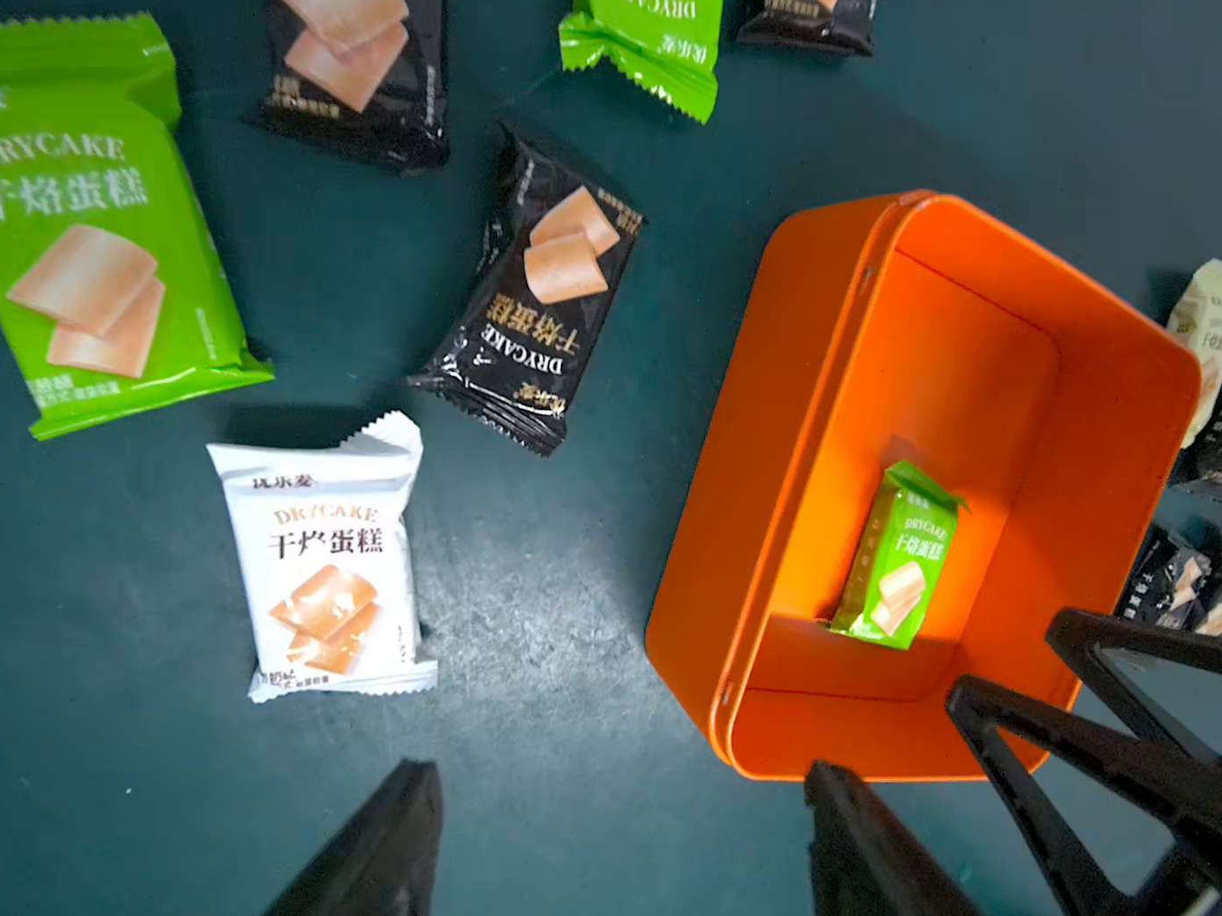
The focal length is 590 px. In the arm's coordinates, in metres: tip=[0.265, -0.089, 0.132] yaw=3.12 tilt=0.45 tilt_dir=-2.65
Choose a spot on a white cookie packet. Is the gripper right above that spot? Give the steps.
White cookie packet: pixel (312, 502)
Going straight down, the gripper lands at: (492, 541)
Gap right in the image ≈ -0.052 m
Gap up in the image ≈ 0.024 m
Image right, in the arm's axes = (cos(yaw), sin(yaw)) = (cos(3.12), sin(3.12)) = (-1.000, 0.022)
Image up, in the arm's axes = (-sin(yaw), cos(yaw)) = (-0.022, -1.000)
Move = gap right × image right + gap up × image up = -0.052 × (-1.000, 0.022) + 0.024 × (-0.022, -1.000) = (0.051, -0.025) m
Target = tip + move = (0.265, -0.089) + (0.051, -0.025) = (0.316, -0.114) m
Distance to move = √(0.051² + (-0.025)²) = 0.057 m
Lined up (within 0.02 m)? 0.057 ≥ 0.02, so no
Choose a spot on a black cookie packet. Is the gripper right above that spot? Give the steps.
Black cookie packet: pixel (353, 5)
Going straight down, the gripper lands at: (492, 541)
Gap right in the image ≈ -0.028 m
Gap up in the image ≈ 0.138 m
Image right, in the arm's axes = (cos(yaw), sin(yaw)) = (cos(3.12), sin(3.12)) = (-1.000, 0.022)
Image up, in the arm's axes = (-sin(yaw), cos(yaw)) = (-0.022, -1.000)
Move = gap right × image right + gap up × image up = -0.028 × (-1.000, 0.022) + 0.138 × (-0.022, -1.000) = (0.025, -0.139) m
Target = tip + move = (0.265, -0.089) + (0.025, -0.139) = (0.290, -0.228) m
Distance to move = √(0.025² + (-0.139)²) = 0.141 m
Lined up (within 0.02 m)? 0.141 ≥ 0.02, so no
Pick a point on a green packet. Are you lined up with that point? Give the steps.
Green packet: pixel (41, 104)
Going straight down, the gripper lands at: (492, 541)
Gap right in the image ≈ -0.093 m
Gap up in the image ≈ 0.114 m
Image right, in the arm's axes = (cos(yaw), sin(yaw)) = (cos(3.12), sin(3.12)) = (-1.000, 0.022)
Image up, in the arm's axes = (-sin(yaw), cos(yaw)) = (-0.022, -1.000)
Move = gap right × image right + gap up × image up = -0.093 × (-1.000, 0.022) + 0.114 × (-0.022, -1.000) = (0.090, -0.116) m
Target = tip + move = (0.265, -0.089) + (0.090, -0.116) = (0.355, -0.205) m
Distance to move = √(0.090² + (-0.116)²) = 0.147 m
Lined up (within 0.02 m)? 0.147 ≥ 0.02, so no
